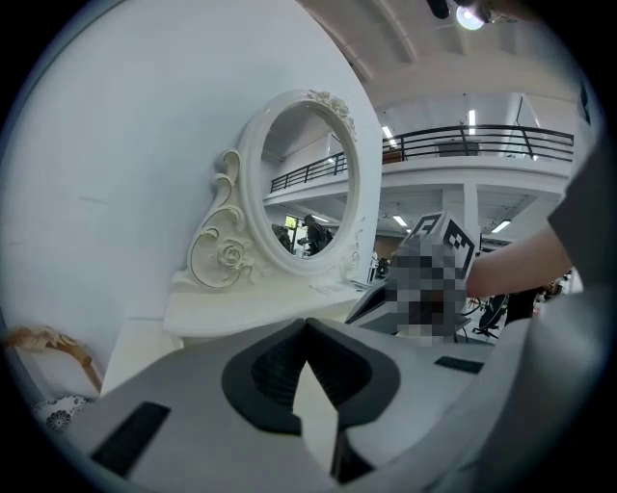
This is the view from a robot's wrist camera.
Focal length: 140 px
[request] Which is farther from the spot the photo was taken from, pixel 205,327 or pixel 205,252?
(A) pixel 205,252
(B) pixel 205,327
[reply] A
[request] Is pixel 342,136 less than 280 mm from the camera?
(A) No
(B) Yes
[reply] A
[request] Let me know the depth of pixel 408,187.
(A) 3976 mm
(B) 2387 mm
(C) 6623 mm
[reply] B
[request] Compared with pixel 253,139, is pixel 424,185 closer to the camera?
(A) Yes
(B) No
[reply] B
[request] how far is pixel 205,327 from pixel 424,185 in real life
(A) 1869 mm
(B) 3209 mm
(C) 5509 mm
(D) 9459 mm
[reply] B
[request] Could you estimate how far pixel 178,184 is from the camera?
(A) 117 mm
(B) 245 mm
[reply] B
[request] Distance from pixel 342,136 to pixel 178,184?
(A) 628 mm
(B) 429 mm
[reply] A
